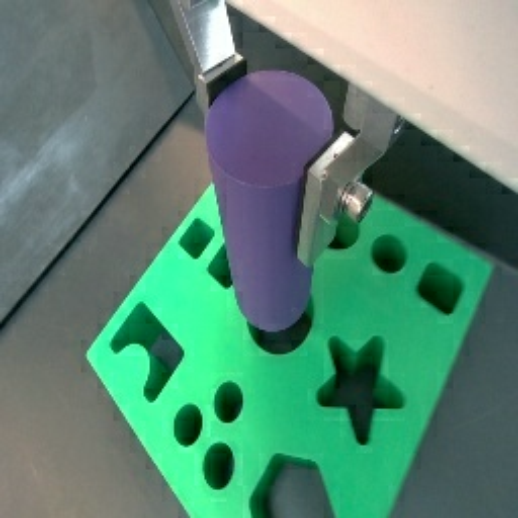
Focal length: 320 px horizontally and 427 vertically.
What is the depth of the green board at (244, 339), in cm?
23.9
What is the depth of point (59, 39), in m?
0.393
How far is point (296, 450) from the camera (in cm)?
20.6
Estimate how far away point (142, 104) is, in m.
0.426
